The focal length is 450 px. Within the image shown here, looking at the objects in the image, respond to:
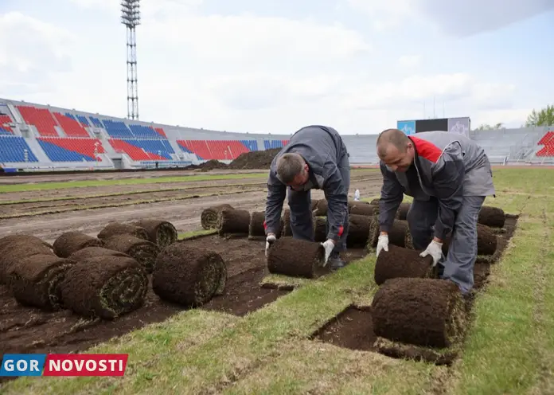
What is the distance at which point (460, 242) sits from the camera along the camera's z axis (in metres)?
4.72

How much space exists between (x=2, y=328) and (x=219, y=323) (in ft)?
6.57

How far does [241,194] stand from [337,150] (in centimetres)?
1260

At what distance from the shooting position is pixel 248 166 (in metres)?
50.1

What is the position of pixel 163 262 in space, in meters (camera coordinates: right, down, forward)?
(-1.23, 0.70, 4.93)

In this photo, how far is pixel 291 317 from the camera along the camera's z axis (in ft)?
13.7

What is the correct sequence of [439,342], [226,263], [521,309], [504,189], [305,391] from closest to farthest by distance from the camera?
[305,391]
[439,342]
[521,309]
[226,263]
[504,189]

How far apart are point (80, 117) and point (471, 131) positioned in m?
55.0

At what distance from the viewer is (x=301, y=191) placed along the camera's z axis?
6.11m

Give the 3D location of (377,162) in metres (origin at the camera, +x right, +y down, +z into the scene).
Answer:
(14.42, -5.07, 65.12)

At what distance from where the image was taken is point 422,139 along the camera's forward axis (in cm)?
459

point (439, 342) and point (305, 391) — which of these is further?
point (439, 342)

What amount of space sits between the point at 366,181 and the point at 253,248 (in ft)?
69.7

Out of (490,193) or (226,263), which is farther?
(226,263)

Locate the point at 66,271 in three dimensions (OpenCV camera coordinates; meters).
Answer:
(-2.25, 0.79, 4.85)

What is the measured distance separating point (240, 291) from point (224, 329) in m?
1.29

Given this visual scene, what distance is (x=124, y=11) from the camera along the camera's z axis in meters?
60.9

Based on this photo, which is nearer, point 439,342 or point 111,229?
point 439,342

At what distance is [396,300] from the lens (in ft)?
12.2

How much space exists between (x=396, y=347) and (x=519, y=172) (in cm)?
3766

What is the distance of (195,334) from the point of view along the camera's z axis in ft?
12.7

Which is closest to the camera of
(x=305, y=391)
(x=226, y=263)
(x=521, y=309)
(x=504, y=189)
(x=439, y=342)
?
(x=305, y=391)

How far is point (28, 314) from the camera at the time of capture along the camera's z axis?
4.59 m
